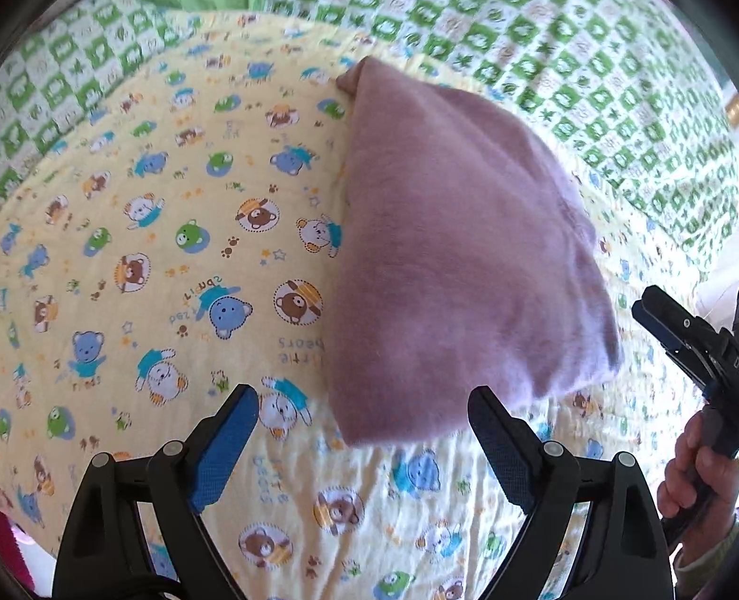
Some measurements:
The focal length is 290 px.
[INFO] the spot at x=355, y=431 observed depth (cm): 13.8
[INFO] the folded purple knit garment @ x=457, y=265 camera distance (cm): 14.2
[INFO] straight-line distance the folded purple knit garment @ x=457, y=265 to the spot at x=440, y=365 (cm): 5.2
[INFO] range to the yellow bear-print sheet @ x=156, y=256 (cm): 16.1
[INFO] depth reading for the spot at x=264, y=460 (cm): 13.8
